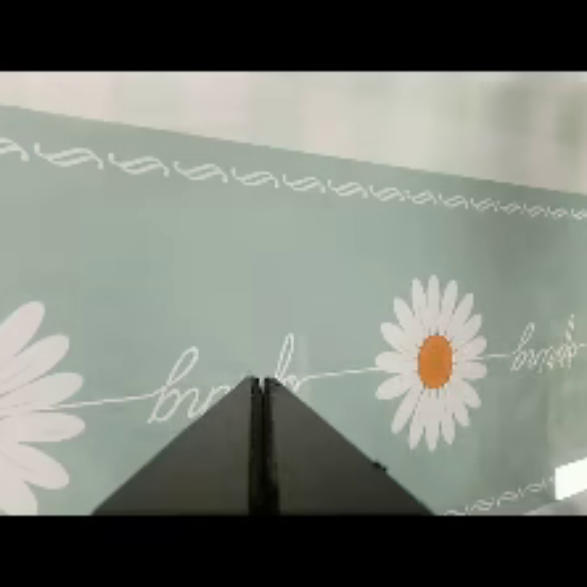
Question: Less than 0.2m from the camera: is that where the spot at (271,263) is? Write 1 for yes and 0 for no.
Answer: 0

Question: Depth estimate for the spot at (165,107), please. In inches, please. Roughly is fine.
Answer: 13in.

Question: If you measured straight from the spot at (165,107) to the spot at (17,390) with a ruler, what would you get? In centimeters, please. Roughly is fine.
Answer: 16cm.

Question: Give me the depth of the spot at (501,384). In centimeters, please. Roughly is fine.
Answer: 49cm.

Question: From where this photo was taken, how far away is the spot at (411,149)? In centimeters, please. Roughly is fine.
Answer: 44cm.

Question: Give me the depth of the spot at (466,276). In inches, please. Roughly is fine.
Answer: 19in.

